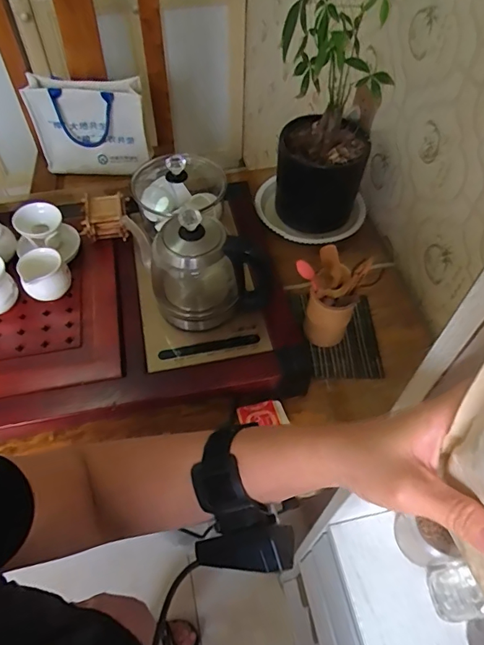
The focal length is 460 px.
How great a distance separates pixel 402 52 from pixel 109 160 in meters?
0.956

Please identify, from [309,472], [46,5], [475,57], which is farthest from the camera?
[46,5]

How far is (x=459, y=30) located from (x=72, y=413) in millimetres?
801

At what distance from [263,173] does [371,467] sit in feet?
3.017

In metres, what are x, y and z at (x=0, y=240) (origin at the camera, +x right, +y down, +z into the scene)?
(-0.403, -0.137, 0.773)

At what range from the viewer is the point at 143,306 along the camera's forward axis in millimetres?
752

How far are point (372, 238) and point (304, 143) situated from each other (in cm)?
24.3

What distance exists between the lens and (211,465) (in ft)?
1.072

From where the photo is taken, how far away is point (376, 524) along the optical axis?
65.6cm

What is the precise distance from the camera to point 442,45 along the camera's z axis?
733mm

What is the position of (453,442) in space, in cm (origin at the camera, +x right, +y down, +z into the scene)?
(11.7, 6.6, 25.6)

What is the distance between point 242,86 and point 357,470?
217.1 cm

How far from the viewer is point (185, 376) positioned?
71.0 cm

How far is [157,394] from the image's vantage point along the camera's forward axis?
0.692 m

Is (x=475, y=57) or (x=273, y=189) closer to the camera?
(x=475, y=57)

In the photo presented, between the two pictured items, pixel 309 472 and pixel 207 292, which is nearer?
pixel 309 472

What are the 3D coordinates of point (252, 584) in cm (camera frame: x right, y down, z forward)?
(2.7, 69.4, 122.7)

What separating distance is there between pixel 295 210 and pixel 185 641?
1.081 meters

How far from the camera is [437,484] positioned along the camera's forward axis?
25.8cm

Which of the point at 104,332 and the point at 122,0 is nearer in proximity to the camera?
the point at 104,332

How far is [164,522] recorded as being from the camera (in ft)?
1.137

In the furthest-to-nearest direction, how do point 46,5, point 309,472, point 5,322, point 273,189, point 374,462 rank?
point 46,5
point 273,189
point 5,322
point 309,472
point 374,462

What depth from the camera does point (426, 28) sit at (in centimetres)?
76.4
